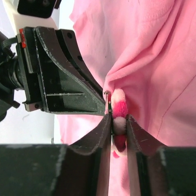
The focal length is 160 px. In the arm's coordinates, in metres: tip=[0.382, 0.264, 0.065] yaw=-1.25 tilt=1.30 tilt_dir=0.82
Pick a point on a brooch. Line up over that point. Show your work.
Brooch: pixel (119, 108)
Going straight down, the gripper lands at: (151, 116)
Error right in the picture ~ 0.014 m (as if seen from straight overhead; perspective puts the point's pixel left of the landing spot)
Error up in the picture ~ 0.007 m
Picture right, in the arm's axes = (cos(yaw), sin(yaw)) = (cos(-1.25), sin(-1.25)) = (0.315, -0.949)
Picture up, in the arm's axes = (-sin(yaw), cos(yaw)) = (0.949, 0.315)
Move = error right * picture right + error up * picture up = 0.014 * (0.315, -0.949) + 0.007 * (0.949, 0.315) = (0.011, -0.011) m
New position = tip + move = (0.382, 0.264) + (0.011, -0.011) = (0.393, 0.253) m
Length of the move = sqrt(0.011**2 + (-0.011)**2) = 0.016 m
Lined up before the move (within 0.02 m)? 0.016 < 0.02, so yes
